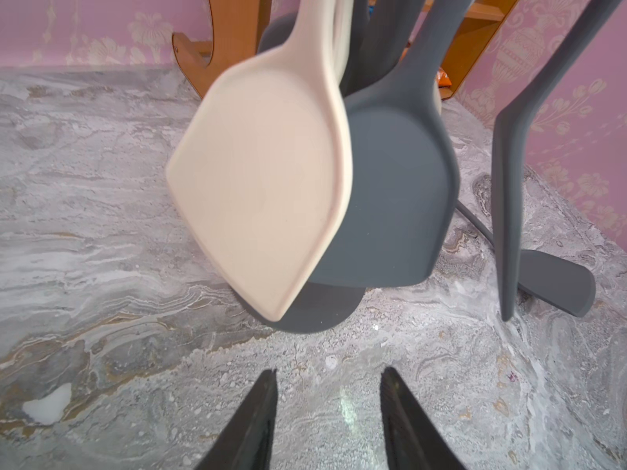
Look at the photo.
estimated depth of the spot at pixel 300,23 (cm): 9.0
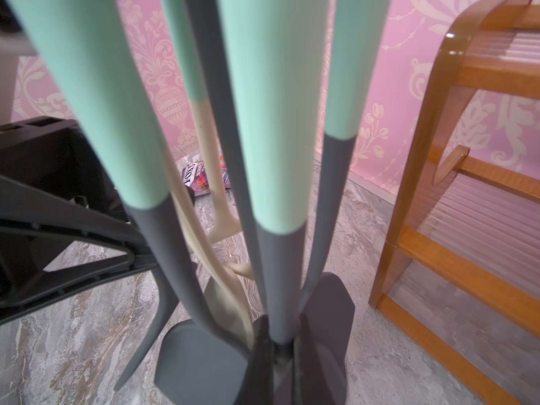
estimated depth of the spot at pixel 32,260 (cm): 11.2
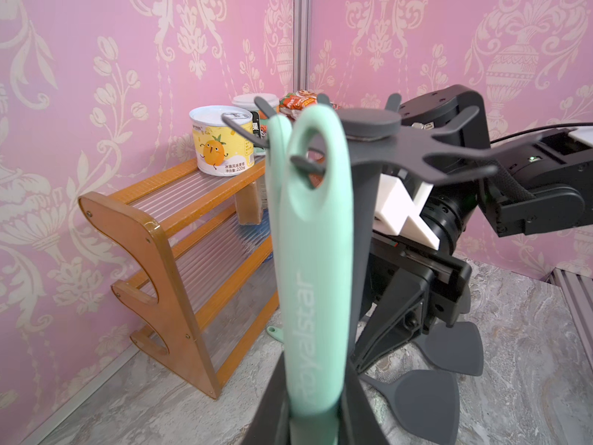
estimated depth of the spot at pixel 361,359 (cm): 16.0
